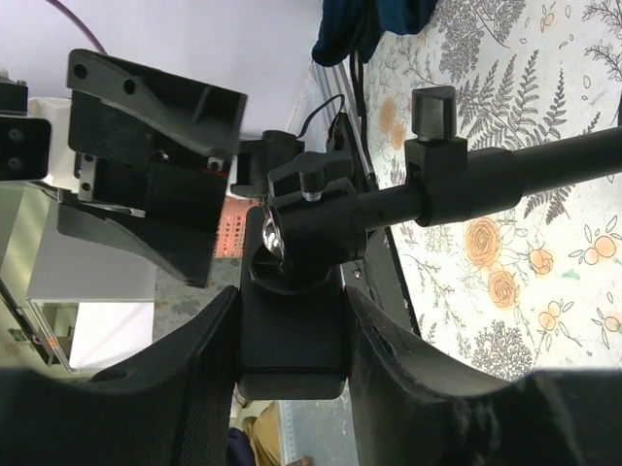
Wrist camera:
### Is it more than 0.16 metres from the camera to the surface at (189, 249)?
Yes.

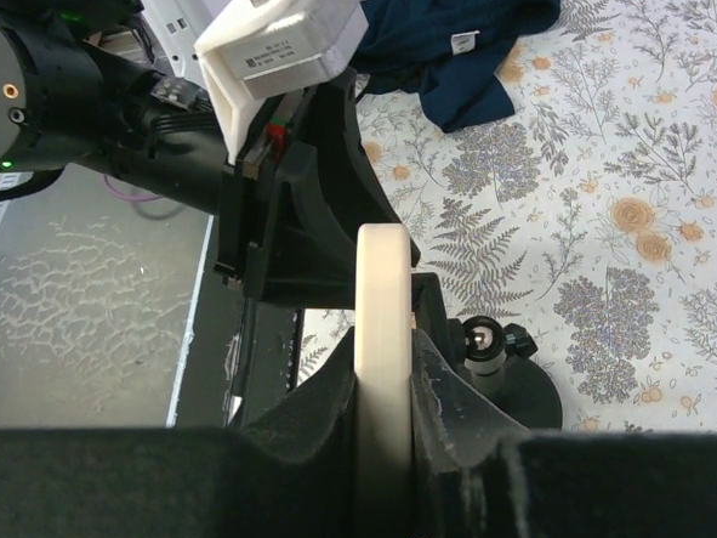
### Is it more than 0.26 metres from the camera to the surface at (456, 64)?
Yes.

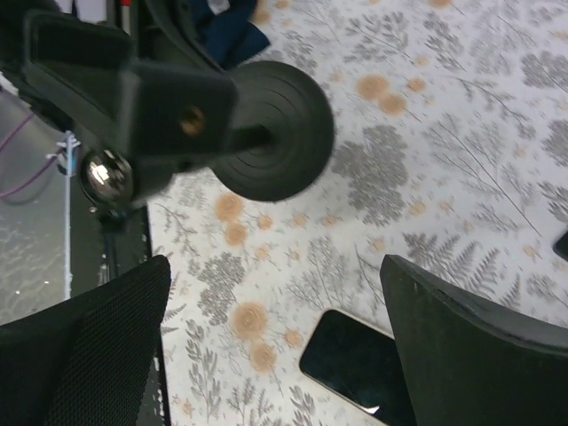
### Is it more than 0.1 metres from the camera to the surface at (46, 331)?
No.

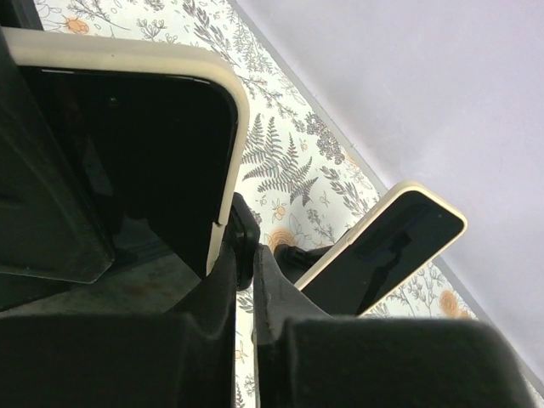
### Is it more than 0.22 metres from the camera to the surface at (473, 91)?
Yes.

